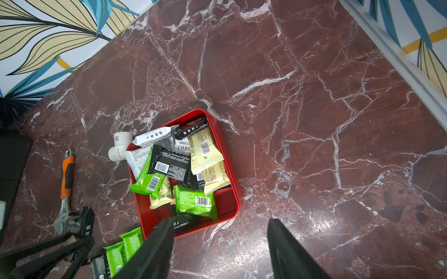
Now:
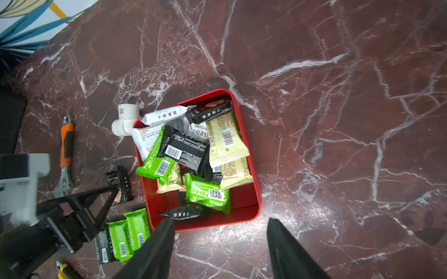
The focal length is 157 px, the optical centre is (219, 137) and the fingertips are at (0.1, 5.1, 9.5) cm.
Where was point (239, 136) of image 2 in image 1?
[215, 145]
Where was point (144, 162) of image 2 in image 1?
[136, 180]
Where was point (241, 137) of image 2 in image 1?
[217, 146]
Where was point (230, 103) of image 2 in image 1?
[206, 119]
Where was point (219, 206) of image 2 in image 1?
[206, 212]
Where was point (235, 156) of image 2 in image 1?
[213, 162]
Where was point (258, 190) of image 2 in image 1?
[236, 192]
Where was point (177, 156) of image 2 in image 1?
[165, 170]
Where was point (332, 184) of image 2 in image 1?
[302, 178]
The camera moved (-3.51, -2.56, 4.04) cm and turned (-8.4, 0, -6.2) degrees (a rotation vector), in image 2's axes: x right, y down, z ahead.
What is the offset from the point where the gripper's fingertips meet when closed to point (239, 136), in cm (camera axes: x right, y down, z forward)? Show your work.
Same point in image 1: (215, 145)
Lens distortion: small
With the camera's turn undone = (215, 145) rotated by (8.4, 0, 6.2) degrees = (215, 121)
Shift in x = 215 - 239 = -24 px
Pixels from centre = 215 - 219 = -4 px
Depth = (focal length * move right - pixels from centre * move ahead) / shift = (157 * (-3.51) - (-4) * 4.04) / (-24) = (-551.07 - (-16.16)) / (-24) = -534.91 / (-24) = 22.3 cm
Right of the camera = (x - centre x) * depth / focal length = (239 - 219) * 22.3 / 157 = 2.8 cm
Down from the camera = (y - centre y) * depth / focal length = (136 - 137) * 22.3 / 157 = -0.1 cm
From the fingertips = (right, down, depth) - fingertips = (2.8, -0.1, 22.3) - (0.1, 5.1, 9.5) = (2.7, -5.2, 12.8) cm
Would the fingertips close on that exact spot? no
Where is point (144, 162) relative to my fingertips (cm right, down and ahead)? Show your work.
Same point in image 1: (136, 180)
Lens distortion: small, but non-square pixels can throw off triangulation
Depth ~ 26.7 cm
Right of the camera ~ -12.8 cm
Down from the camera ~ 4.1 cm
From the fingertips = (right, down, depth) - fingertips = (-12.8, 4.1, 26.7) - (0.1, 5.1, 9.5) = (-12.9, -1.0, 17.2) cm
Would the fingertips close on that exact spot? no
